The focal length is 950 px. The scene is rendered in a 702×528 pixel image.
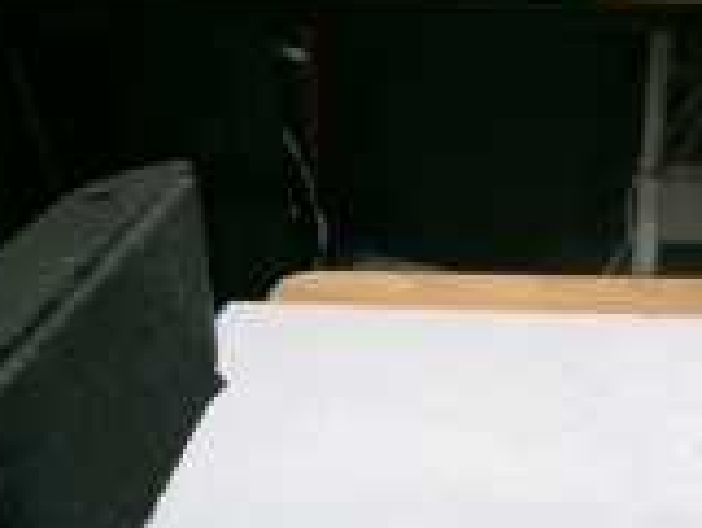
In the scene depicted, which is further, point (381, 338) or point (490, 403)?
point (381, 338)

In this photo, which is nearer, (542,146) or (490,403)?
(490,403)

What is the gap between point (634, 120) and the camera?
2016 mm

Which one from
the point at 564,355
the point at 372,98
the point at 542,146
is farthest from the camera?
the point at 372,98

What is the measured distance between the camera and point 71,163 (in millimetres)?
1527

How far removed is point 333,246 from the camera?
235.6cm

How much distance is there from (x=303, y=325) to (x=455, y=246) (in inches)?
72.89

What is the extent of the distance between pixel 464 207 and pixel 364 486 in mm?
1946

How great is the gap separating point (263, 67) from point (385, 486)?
1334mm

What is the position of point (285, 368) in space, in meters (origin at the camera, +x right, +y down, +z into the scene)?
(-0.026, 0.044, 0.413)

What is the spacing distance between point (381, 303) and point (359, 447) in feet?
0.59

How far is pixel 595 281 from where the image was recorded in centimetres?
53.2

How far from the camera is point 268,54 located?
5.197 ft

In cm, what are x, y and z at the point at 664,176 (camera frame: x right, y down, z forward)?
(64.8, -18.1, 188.3)

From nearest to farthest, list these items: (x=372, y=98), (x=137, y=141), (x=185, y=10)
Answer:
(x=185, y=10) < (x=137, y=141) < (x=372, y=98)

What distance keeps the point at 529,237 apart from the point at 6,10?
4.138ft

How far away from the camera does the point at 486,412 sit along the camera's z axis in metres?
0.37

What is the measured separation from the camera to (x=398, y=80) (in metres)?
2.22

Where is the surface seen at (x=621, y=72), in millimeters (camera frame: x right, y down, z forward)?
(587, -418, 1992)

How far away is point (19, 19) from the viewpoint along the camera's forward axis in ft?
4.24

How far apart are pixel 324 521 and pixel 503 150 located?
1.91 meters

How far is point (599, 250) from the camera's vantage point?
212.6cm
